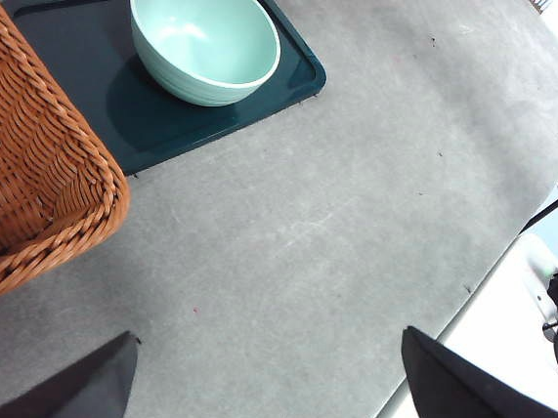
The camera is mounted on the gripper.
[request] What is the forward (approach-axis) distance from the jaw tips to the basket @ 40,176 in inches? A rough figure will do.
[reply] 7
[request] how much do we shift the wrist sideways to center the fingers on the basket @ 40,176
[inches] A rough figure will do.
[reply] 6 to the left
